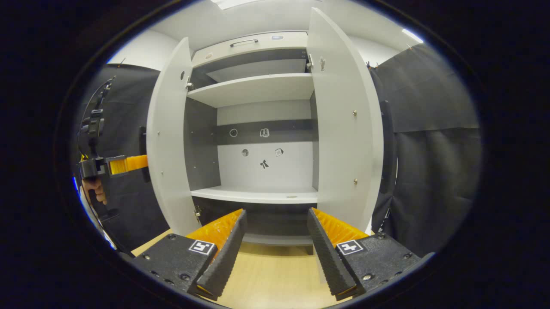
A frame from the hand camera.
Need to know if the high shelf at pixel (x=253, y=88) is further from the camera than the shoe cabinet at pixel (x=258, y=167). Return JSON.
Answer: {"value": false}
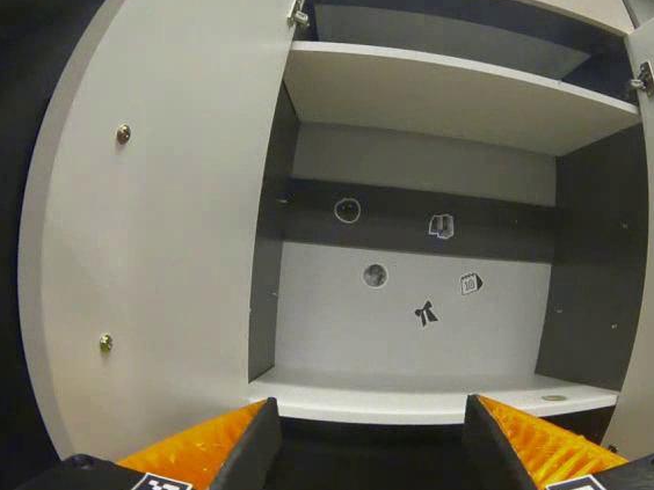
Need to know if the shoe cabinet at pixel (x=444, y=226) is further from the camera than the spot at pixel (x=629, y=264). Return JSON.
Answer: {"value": true}
